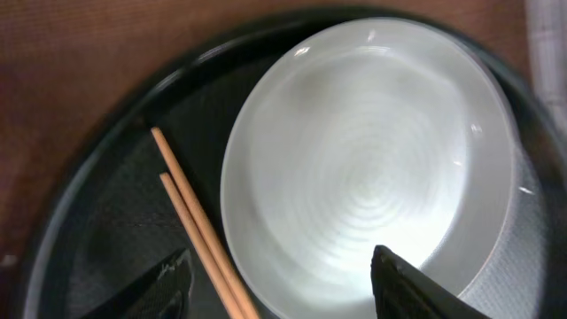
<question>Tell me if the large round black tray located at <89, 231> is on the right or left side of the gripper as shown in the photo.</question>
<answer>Left</answer>
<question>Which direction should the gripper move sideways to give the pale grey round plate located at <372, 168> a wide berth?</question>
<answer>Left</answer>
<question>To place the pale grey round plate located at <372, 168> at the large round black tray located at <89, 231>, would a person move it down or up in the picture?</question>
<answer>Down</answer>
